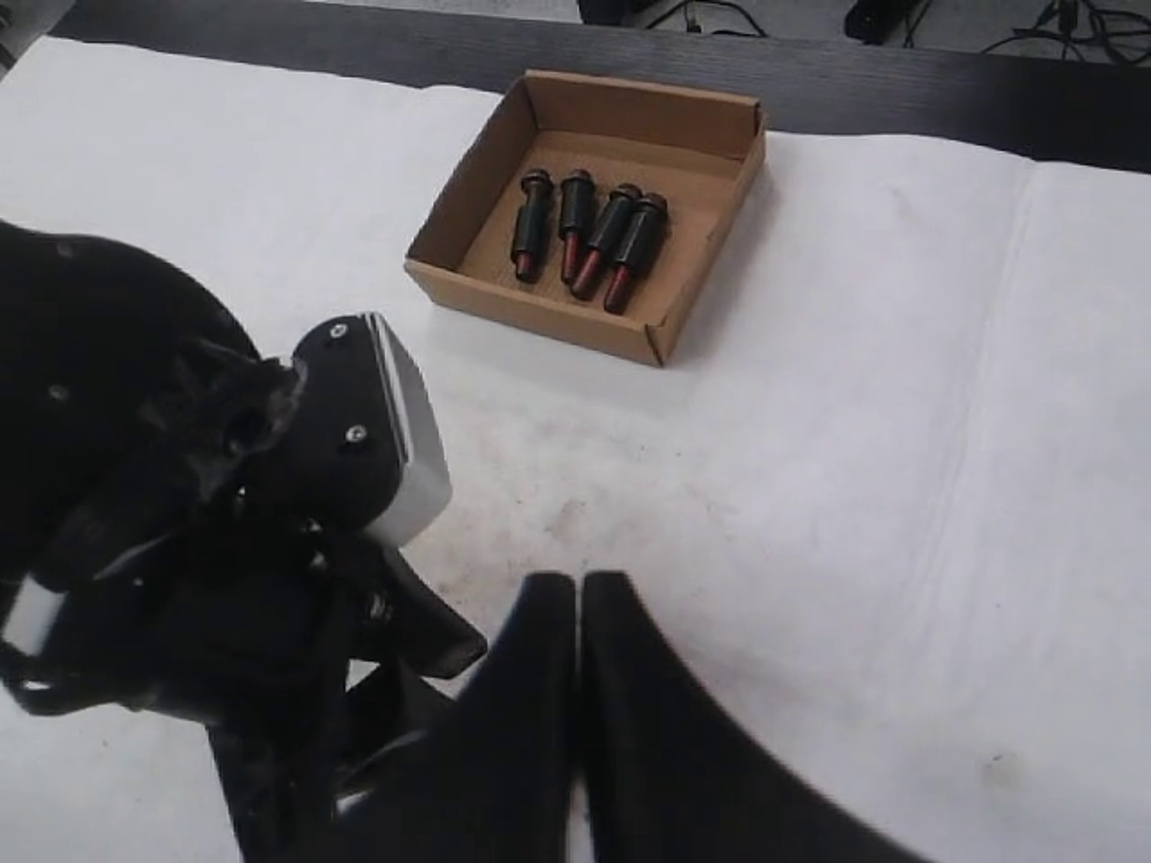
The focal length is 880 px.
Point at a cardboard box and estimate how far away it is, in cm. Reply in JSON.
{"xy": [716, 128], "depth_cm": 50.0}
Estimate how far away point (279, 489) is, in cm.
21.7
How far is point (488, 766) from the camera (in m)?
0.072
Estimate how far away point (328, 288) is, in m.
0.543
